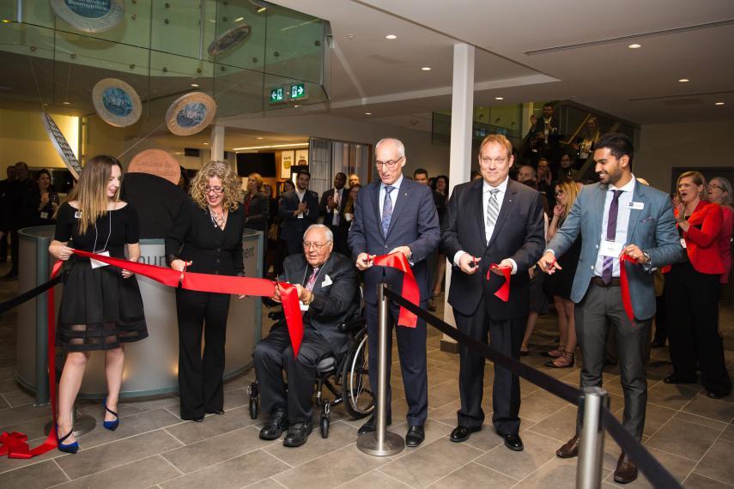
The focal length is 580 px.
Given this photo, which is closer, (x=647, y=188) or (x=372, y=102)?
(x=647, y=188)

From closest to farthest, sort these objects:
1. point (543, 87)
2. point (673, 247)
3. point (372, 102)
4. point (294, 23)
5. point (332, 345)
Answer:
point (673, 247)
point (332, 345)
point (294, 23)
point (543, 87)
point (372, 102)

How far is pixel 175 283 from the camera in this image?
3.25 meters

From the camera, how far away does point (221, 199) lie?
11.8 ft

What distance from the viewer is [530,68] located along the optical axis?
7234mm

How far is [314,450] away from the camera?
329 cm

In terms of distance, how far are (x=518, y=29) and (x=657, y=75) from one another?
10.4 feet

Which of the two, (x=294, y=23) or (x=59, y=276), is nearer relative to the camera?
(x=59, y=276)

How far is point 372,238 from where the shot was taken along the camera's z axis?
344 cm

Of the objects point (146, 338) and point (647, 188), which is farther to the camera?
point (146, 338)

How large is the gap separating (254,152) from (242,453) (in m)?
15.3

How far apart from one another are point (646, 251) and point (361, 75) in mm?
6327

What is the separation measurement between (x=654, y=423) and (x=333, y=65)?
580cm

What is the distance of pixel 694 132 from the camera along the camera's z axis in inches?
501

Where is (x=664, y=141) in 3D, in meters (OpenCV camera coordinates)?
(6.72, -2.32, 13.09)

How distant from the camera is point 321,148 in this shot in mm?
13234

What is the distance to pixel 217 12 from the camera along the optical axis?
603 cm

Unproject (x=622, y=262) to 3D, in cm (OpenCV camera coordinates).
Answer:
(128, 9, 291)

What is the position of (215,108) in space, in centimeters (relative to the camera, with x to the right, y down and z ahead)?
(-177, -159, 677)

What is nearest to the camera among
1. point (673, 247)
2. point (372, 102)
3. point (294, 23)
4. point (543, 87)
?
point (673, 247)

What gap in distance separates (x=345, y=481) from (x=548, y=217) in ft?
12.6

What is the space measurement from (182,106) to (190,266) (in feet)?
11.6

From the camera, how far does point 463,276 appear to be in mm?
3410
